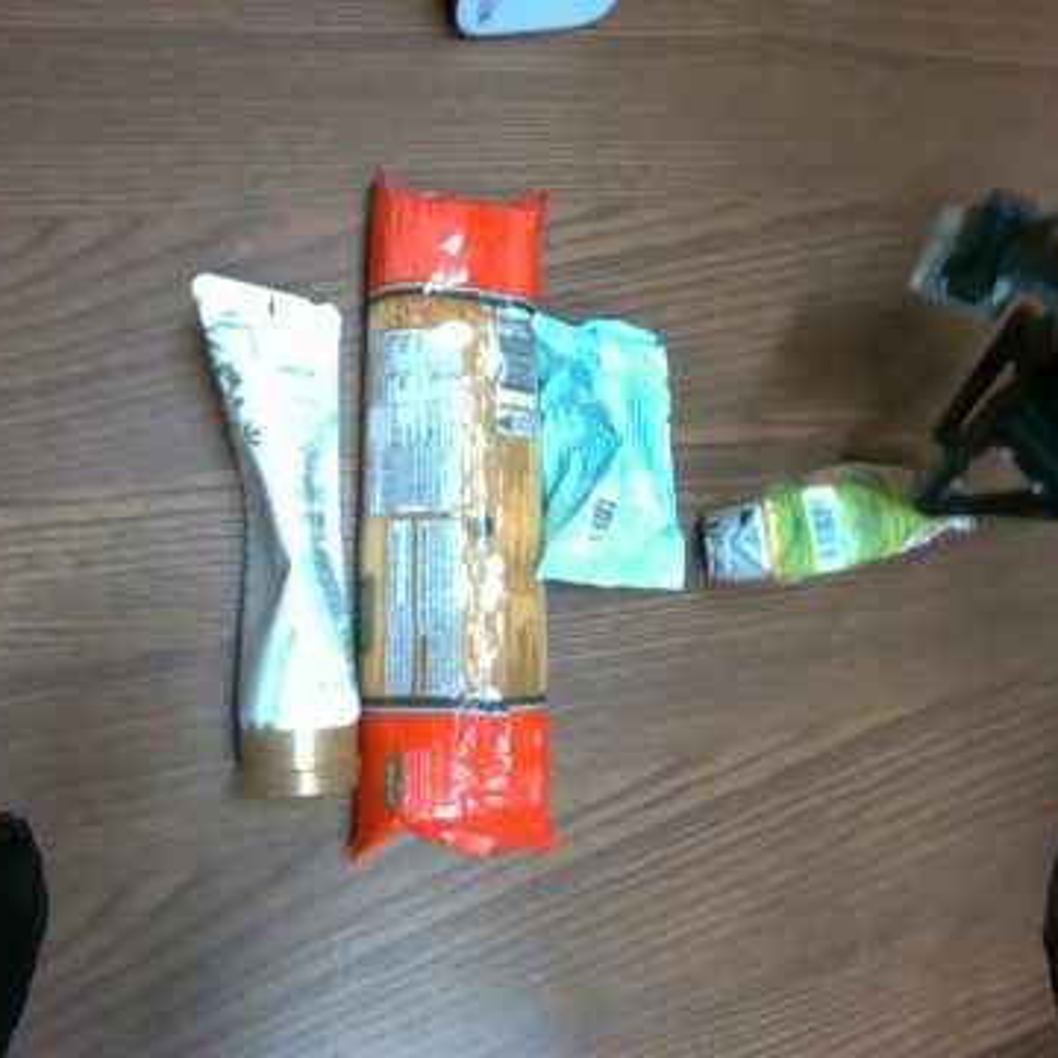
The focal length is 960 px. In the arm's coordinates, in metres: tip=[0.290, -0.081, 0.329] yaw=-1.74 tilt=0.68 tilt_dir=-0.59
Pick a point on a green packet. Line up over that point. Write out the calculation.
Green packet: pixel (836, 518)
Where the gripper would land: (288, 725)
Gap right in the image ≈ 0.241 m
Gap up in the image ≈ 0.095 m
Image right, in the arm's axes = (cos(yaw), sin(yaw)) = (cos(-1.74), sin(-1.74)) = (-0.168, -0.986)
Image up, in the arm's axes = (-sin(yaw), cos(yaw)) = (0.986, -0.168)
Move = gap right · image right + gap up · image up = 0.241 · (-0.168, -0.986) + 0.095 · (0.986, -0.168) = (0.053, -0.254) m
Target = tip + move = (0.290, -0.081) + (0.053, -0.254) = (0.343, -0.335) m
Distance to move = √(0.053² + (-0.254)²) = 0.259 m
Already lined up (within 0.02 m)? 0.259 ≥ 0.02, so no
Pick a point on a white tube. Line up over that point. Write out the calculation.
White tube: pixel (274, 336)
Where the gripper would land: (288, 725)
Gap right in the image ≈ -0.013 m
Gap up in the image ≈ 0.159 m
Image right, in the arm's axes = (cos(yaw), sin(yaw)) = (cos(-1.74), sin(-1.74)) = (-0.168, -0.986)
Image up, in the arm's axes = (-sin(yaw), cos(yaw)) = (0.986, -0.168)
Move = gap right · image right + gap up · image up = -0.013 · (-0.168, -0.986) + 0.159 · (0.986, -0.168) = (0.159, -0.014) m
Target = tip + move = (0.290, -0.081) + (0.159, -0.014) = (0.449, -0.095) m
Distance to move = √(0.159² + (-0.014)²) = 0.160 m
Already lined up (within 0.02 m)? 0.160 ≥ 0.02, so no
